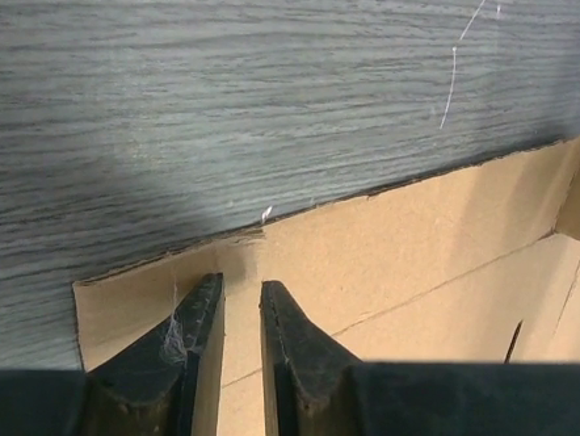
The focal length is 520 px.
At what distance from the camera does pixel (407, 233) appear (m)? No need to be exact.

~0.21 metres

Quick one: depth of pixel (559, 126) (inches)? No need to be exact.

~10 inches

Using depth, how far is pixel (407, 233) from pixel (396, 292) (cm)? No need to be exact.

~3 centimetres

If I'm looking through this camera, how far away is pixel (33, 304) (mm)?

~120 millimetres

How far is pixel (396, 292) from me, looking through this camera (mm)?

~219 millimetres

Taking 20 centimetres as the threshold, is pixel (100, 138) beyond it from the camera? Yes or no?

no

